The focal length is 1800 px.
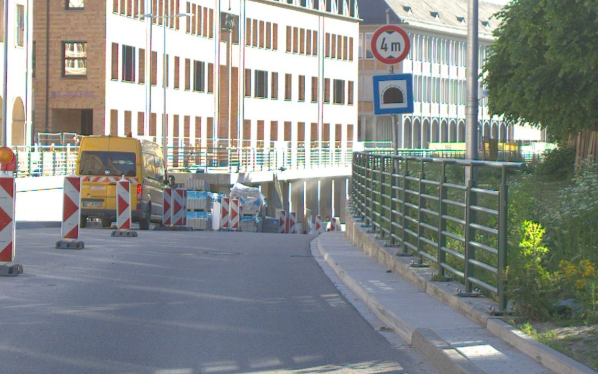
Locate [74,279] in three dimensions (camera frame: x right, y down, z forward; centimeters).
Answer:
(-258, 106, 2059)

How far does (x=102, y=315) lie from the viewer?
16431mm

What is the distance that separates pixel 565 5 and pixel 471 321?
25203 millimetres

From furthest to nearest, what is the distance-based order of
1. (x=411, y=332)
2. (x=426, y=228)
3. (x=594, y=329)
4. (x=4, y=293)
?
(x=426, y=228), (x=4, y=293), (x=411, y=332), (x=594, y=329)

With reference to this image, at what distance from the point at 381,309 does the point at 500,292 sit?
49.3 inches

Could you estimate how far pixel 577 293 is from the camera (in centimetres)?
1584

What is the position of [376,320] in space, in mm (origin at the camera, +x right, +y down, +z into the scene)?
(727, 1235, 16837)

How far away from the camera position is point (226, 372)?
1246cm

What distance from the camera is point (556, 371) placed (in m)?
12.0

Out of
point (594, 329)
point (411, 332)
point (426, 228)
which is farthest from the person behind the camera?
point (426, 228)

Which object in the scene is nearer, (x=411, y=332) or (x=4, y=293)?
(x=411, y=332)

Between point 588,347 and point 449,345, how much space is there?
3.45 feet

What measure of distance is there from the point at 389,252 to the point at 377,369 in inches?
510

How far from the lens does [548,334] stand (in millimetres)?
13533

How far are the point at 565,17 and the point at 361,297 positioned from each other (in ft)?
70.4

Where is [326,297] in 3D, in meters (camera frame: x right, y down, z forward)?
(0.29, 1.18, 19.34)

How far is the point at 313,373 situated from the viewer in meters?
12.7

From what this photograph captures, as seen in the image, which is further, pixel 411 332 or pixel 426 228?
pixel 426 228

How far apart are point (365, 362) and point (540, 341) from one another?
4.23ft

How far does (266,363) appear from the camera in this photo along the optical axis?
43.3ft

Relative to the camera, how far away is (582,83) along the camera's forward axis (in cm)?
4872

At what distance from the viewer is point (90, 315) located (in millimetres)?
16354
